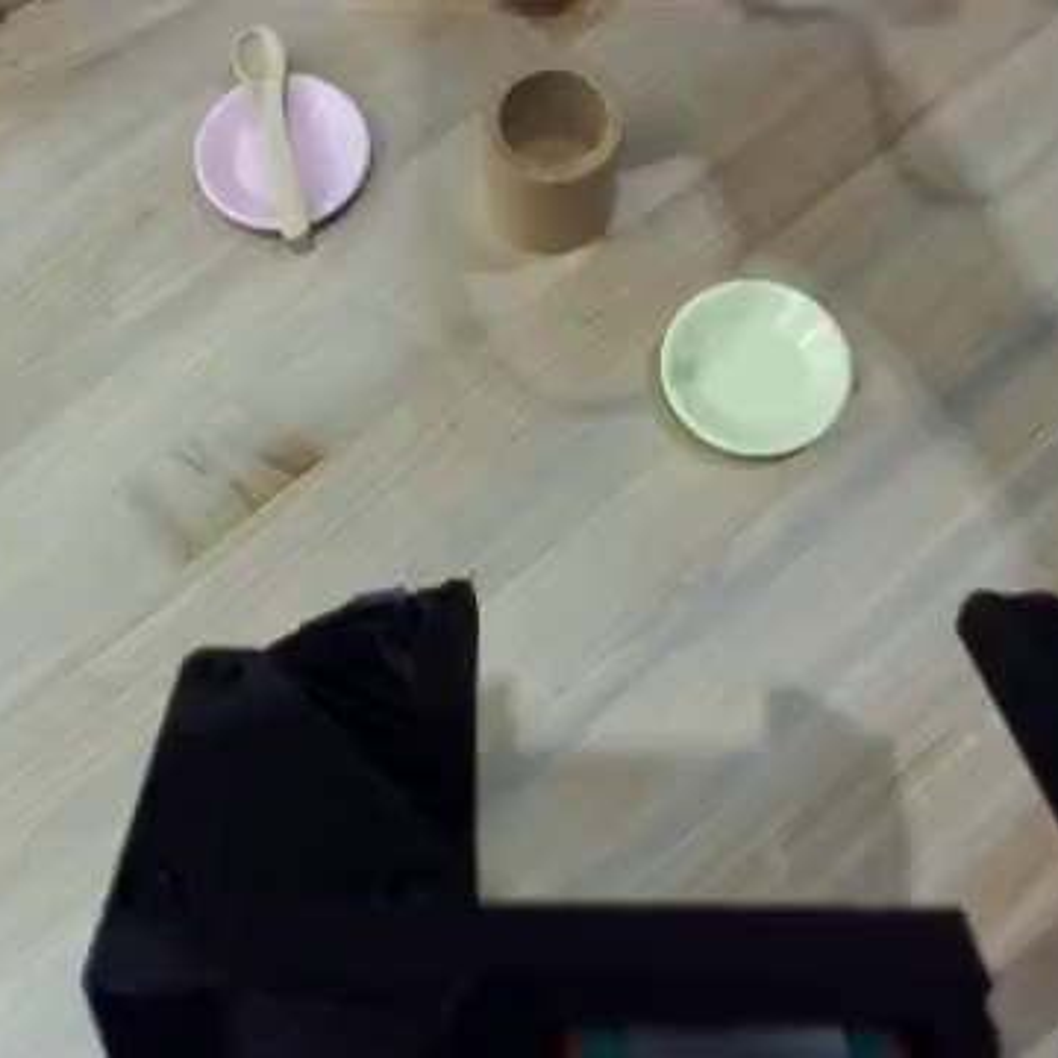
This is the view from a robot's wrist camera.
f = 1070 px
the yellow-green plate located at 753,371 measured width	0.08 metres
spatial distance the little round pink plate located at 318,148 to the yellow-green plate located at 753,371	0.22 metres
